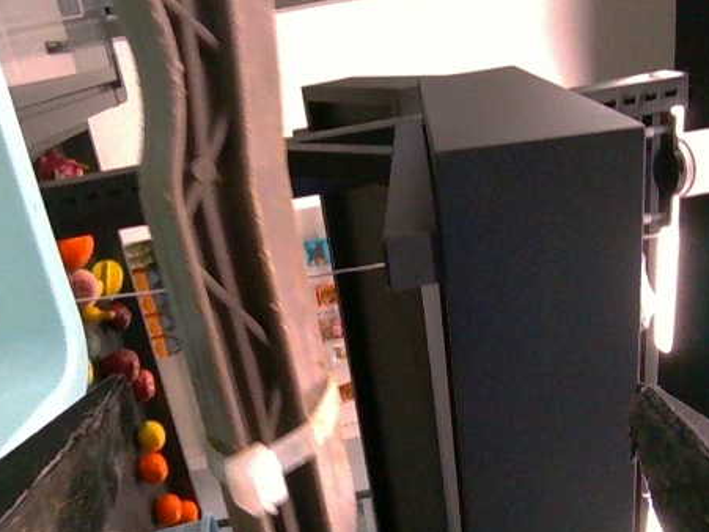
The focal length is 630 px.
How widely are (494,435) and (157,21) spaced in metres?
0.349

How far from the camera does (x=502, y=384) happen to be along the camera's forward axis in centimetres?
36.6

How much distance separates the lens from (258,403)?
87mm

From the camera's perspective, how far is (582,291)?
1.111 feet

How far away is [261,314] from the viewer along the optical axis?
0.286 feet

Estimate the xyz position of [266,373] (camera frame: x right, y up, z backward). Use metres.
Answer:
(-0.012, -0.015, -0.088)

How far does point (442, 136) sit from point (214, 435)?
296 mm

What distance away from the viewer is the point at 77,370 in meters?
0.258

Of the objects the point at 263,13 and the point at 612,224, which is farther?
the point at 612,224

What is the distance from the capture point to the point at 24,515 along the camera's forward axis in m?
0.068

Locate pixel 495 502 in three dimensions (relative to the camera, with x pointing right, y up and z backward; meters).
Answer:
(0.089, -0.149, -0.397)

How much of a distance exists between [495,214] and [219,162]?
0.263 metres

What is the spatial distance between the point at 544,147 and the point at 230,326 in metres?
0.262

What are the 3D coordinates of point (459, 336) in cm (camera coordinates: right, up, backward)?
(5.9, -3.9, -35.7)

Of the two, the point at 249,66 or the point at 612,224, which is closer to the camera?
the point at 249,66

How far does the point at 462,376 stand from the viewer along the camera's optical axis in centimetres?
36.6

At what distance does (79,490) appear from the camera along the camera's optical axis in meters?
0.079

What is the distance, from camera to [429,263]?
34.5 cm

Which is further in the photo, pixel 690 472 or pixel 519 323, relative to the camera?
pixel 519 323

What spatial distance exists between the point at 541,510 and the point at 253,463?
0.358 metres

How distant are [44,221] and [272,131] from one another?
0.661 ft
